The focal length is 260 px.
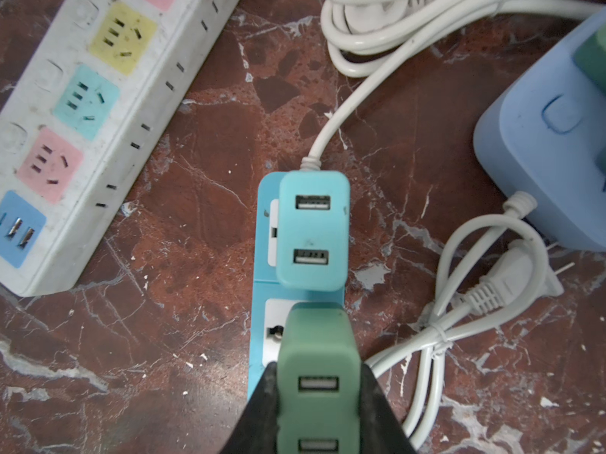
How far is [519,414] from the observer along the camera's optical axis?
143mm

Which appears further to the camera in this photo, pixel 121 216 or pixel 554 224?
pixel 121 216

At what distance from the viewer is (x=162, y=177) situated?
0.184 meters

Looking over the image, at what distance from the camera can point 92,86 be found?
161 mm

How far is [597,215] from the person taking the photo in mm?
117

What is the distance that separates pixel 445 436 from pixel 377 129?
180 mm

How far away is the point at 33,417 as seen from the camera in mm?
189

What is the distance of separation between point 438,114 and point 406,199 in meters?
0.055

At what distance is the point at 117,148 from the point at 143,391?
0.490 feet

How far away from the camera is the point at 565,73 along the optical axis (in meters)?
0.122

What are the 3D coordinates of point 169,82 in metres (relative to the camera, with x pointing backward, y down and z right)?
(-0.167, -0.086, -0.084)

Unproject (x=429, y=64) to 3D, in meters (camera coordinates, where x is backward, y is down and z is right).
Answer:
(-0.161, -0.098, 0.081)

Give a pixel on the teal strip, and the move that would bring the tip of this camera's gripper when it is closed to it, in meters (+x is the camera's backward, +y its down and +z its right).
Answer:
[266, 288], offset (-0.038, -0.021, -0.022)

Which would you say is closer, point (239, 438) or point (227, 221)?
point (239, 438)

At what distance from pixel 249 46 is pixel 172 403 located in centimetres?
23.2

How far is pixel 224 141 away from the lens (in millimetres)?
179

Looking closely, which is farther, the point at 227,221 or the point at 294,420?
the point at 227,221

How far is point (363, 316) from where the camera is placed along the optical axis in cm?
15.9
